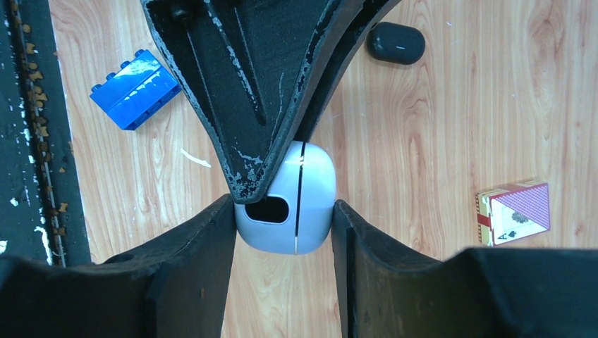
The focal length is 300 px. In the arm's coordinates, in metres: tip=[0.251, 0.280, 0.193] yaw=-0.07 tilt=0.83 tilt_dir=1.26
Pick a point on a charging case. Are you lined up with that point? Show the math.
Charging case: at (314, 190)
Spot straight below the gripper: (283, 203)
Gap right in the picture ≈ 0.006 m
Gap up in the picture ≈ 0.010 m
Picture right, in the arm's axes = (cos(yaw), sin(yaw)) = (cos(-0.07), sin(-0.07)) = (0.998, -0.070)
Picture up, in the arm's axes = (-sin(yaw), cos(yaw)) = (0.070, 0.998)
Move = gap right · picture right + gap up · picture up = 0.006 · (0.998, -0.070) + 0.010 · (0.070, 0.998) = (0.007, 0.010) m
New position = tip + move = (0.251, 0.280) + (0.007, 0.010) = (0.258, 0.290) m
Length of the move = √(0.007² + 0.010²) = 0.012 m
Lined up (within 0.02 m)? 0.012 < 0.02, so yes
